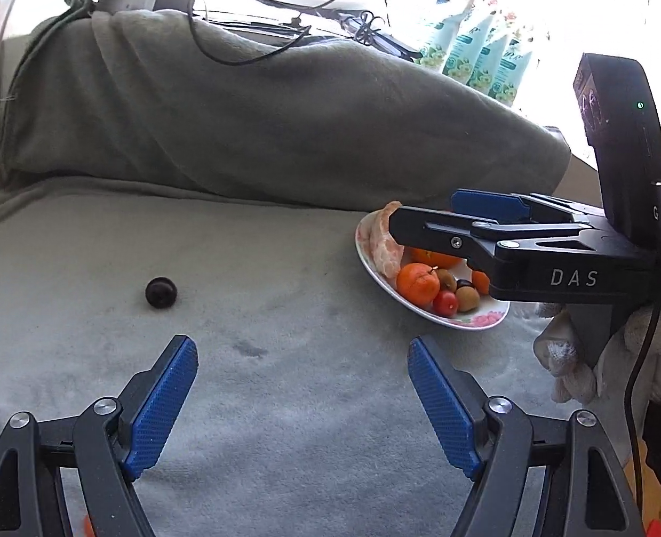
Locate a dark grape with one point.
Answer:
(161, 293)

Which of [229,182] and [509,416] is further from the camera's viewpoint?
[229,182]

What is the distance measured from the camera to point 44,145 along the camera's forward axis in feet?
0.741

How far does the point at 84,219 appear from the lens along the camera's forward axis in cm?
25.6

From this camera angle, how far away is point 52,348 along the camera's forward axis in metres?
0.161

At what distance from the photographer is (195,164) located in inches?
12.22

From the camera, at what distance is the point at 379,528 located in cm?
14.6

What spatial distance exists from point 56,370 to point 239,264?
0.179 metres

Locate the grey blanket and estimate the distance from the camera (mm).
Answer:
(256,271), 283 mm

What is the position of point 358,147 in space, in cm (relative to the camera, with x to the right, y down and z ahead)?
(3.2, -13.2, 34.4)

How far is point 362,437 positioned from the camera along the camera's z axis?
19.3 centimetres

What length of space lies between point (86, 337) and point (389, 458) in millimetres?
221

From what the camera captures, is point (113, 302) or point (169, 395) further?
point (113, 302)

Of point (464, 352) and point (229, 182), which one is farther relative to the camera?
point (229, 182)

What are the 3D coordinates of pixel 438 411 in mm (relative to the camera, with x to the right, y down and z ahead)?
(33, 43, 89)

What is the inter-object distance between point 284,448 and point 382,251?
18.5 centimetres

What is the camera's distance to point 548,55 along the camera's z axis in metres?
1.040

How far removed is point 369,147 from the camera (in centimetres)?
34.8

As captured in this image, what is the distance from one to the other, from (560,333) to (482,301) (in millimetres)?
177
